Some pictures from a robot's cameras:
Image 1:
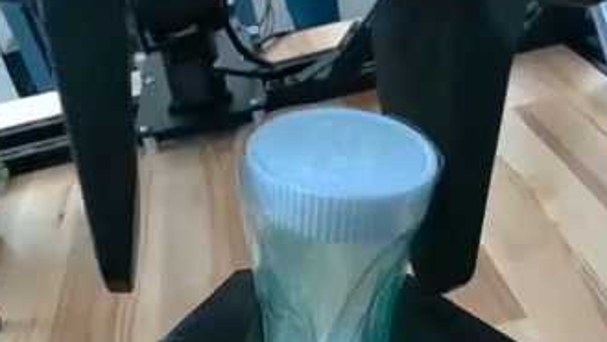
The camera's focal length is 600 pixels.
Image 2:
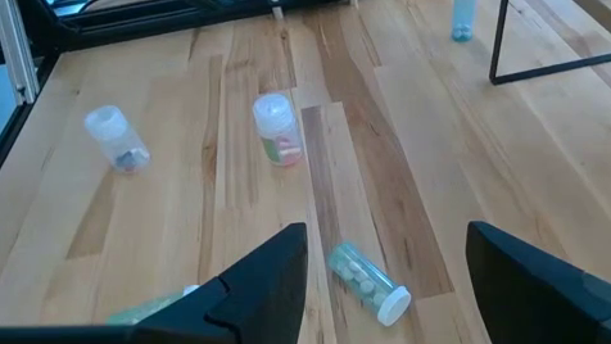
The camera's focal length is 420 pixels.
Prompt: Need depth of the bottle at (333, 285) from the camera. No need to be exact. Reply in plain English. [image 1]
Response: The bottle at (333, 285) lies at roughly 0.09 meters from the camera.

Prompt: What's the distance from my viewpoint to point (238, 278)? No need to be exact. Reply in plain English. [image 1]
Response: From the lens, point (238, 278) is about 0.10 meters away.

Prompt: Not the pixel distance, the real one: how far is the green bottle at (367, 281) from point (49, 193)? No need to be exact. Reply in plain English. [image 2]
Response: The green bottle at (367, 281) and point (49, 193) are 0.32 meters apart.

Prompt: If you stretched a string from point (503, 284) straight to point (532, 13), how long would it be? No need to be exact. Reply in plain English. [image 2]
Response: The distance from point (503, 284) to point (532, 13) is 0.52 meters.

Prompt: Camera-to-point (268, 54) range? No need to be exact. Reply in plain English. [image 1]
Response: The depth of point (268, 54) is 0.63 meters.

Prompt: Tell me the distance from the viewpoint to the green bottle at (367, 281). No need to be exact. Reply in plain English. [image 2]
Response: The camera is separated from the green bottle at (367, 281) by 0.28 meters.

